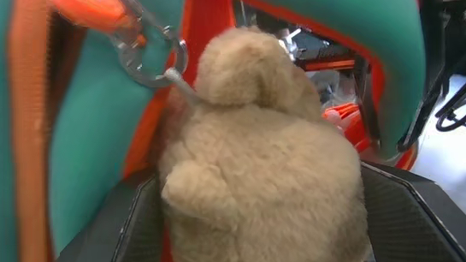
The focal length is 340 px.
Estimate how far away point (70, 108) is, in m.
0.073
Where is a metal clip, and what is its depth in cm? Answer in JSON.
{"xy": [143, 50], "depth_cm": 7.2}
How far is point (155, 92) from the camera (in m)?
0.077
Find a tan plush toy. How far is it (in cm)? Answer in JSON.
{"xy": [262, 193], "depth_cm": 7.7}
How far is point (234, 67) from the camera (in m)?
0.076
